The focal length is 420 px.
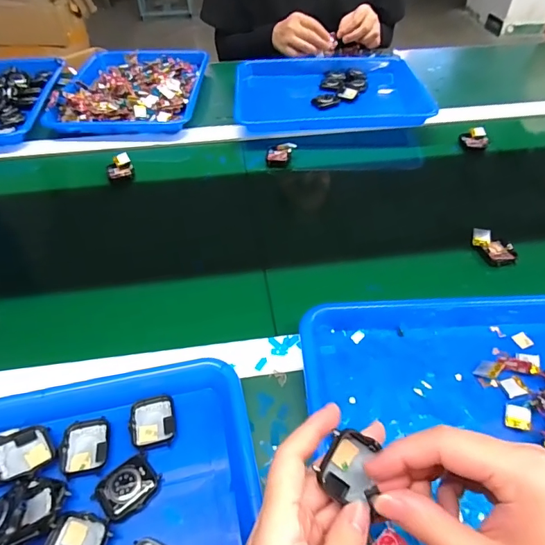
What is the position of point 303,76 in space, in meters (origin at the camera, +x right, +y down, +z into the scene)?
(0.058, -0.370, 0.801)

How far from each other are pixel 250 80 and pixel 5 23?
128.4 centimetres

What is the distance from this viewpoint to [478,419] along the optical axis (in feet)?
1.23

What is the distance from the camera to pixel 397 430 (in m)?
0.36

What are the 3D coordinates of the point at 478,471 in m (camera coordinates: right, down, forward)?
(0.097, 0.094, 0.200)

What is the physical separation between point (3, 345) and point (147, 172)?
0.50 meters

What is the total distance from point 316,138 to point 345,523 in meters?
0.60

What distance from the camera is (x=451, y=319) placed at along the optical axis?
44.2 cm

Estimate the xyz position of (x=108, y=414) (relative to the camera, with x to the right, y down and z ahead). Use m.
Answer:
(-0.143, 0.125, 0.370)

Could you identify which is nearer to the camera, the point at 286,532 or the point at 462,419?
the point at 286,532

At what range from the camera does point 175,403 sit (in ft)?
1.24

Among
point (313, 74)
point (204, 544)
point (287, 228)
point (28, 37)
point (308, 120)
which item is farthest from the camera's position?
point (28, 37)

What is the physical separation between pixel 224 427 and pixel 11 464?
16.9 centimetres

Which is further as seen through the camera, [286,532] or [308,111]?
[308,111]

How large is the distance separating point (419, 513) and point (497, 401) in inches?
8.22

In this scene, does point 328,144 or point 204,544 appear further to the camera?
point 328,144

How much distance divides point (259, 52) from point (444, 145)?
552 millimetres

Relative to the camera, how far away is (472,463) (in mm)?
202

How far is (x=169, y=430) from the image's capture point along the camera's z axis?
36.5 cm

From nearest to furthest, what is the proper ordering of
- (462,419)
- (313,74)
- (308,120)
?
(462,419), (308,120), (313,74)

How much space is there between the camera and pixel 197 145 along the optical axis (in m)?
0.68

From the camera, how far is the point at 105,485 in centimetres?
32.9

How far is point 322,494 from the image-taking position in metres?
0.24
